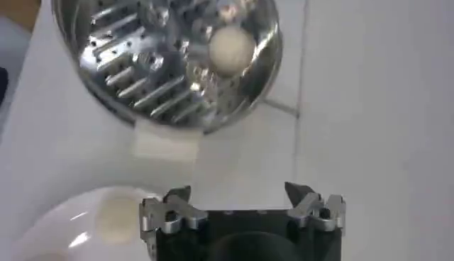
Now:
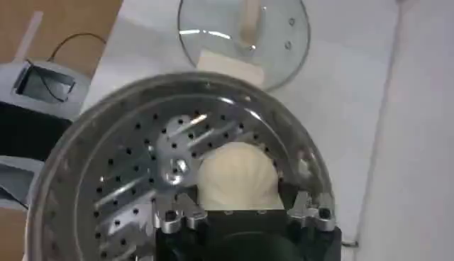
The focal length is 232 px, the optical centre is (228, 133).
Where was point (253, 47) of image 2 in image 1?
out of view
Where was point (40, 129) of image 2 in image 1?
out of view
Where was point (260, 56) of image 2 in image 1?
out of view
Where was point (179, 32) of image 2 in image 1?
out of view
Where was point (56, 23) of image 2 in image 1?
out of view
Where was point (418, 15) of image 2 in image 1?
out of view
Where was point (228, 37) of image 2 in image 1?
out of view
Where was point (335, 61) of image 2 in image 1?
out of view
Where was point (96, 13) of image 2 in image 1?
out of view
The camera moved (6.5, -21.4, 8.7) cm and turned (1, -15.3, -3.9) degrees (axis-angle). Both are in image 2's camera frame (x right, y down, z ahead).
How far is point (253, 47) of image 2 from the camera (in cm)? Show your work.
Match in image 1: out of view, so can't triangulate
Depth: about 48.2 cm
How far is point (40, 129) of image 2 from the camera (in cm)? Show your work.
Match in image 1: out of view, so can't triangulate
Depth: about 79.4 cm
